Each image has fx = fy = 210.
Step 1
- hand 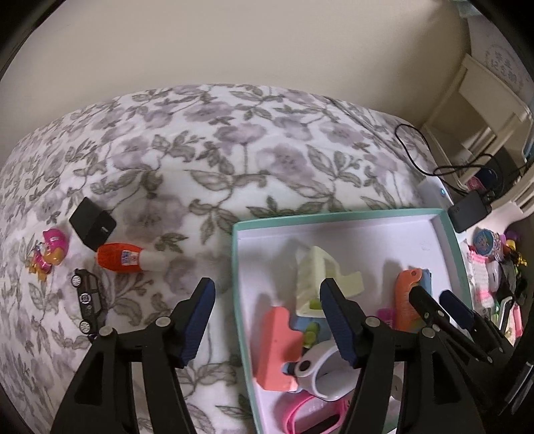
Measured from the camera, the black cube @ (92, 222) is 5.9 inches away.
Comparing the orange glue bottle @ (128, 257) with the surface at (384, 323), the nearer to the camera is the surface at (384, 323).
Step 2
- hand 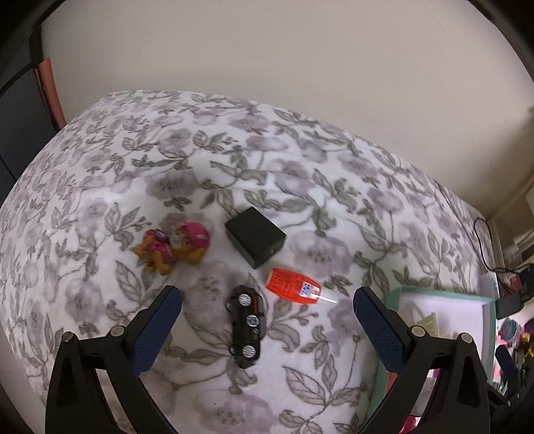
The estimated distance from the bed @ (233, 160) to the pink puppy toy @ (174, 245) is 6.4 inches.
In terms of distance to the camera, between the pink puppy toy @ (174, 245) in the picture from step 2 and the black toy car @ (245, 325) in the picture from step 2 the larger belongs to the pink puppy toy.
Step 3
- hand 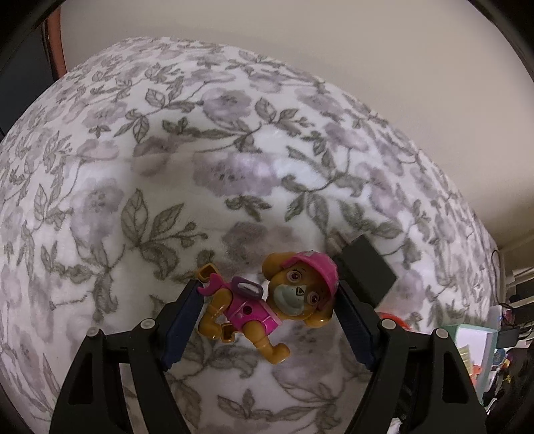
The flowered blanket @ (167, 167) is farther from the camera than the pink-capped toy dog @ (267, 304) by 2.4 inches.
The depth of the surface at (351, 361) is 5.5 inches.
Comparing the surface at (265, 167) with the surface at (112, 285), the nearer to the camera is the surface at (112, 285).
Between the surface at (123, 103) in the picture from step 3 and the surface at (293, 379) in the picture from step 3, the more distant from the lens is the surface at (123, 103) in the picture from step 3.
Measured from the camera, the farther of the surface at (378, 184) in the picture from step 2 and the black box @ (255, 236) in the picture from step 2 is the surface at (378, 184) in the picture from step 2.
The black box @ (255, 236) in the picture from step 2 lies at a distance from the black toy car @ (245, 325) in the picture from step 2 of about 3.3 inches.
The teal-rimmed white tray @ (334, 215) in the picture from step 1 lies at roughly 7.3 inches from the camera.
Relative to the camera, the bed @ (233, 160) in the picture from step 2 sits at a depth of 11.3 inches.
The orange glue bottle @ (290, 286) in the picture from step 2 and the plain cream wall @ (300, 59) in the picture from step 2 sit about 16.2 inches from each other.
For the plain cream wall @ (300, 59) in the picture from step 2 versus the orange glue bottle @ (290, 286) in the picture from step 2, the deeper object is the plain cream wall.
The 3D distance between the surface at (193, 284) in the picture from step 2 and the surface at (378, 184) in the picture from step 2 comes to 12.2 inches.
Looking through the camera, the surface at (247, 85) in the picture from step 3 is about 9.3 inches away.
